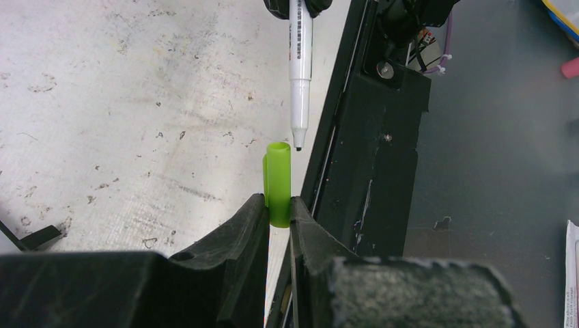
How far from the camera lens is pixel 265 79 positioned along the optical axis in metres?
0.39

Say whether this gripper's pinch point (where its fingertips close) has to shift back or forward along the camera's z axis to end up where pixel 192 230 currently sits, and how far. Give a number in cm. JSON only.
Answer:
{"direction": "forward", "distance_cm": 17.2}

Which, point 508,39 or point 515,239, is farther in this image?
point 508,39

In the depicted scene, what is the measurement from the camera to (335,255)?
7.5 centimetres

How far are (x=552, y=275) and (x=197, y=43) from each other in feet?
2.14

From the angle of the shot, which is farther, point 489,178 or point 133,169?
point 489,178

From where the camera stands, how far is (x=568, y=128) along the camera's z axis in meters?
0.58

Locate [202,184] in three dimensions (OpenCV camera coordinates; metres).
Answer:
(-0.097, 0.019, 0.335)

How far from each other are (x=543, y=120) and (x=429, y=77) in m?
0.27

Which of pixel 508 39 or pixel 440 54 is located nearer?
pixel 440 54

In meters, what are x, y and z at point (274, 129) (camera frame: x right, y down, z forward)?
(-0.017, -0.049, 0.377)

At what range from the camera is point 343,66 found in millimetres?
433

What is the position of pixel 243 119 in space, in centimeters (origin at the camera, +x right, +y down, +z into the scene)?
(-5.5, -5.9, 36.6)

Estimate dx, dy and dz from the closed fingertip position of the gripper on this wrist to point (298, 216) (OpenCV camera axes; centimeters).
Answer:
(0.9, 0.1, -4.0)

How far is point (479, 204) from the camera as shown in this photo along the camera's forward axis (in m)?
0.46

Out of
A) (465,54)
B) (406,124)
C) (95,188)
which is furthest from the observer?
(465,54)

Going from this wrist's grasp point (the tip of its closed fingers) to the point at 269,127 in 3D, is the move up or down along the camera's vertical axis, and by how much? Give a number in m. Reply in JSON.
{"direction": "up", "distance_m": 0.068}

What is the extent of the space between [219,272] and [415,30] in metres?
0.47

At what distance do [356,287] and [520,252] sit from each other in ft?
1.92

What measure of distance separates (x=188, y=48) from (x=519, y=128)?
22.64 inches

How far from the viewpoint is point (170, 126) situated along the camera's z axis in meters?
0.34

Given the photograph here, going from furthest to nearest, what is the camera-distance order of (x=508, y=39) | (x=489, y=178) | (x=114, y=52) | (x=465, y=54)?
(x=508, y=39) > (x=465, y=54) > (x=489, y=178) > (x=114, y=52)

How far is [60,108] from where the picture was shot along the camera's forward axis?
0.999 feet

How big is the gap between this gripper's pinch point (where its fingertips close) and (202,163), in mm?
213

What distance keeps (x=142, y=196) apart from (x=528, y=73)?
28.06 inches

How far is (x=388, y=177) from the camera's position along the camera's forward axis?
41.5 centimetres

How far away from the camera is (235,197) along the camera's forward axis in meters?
0.34
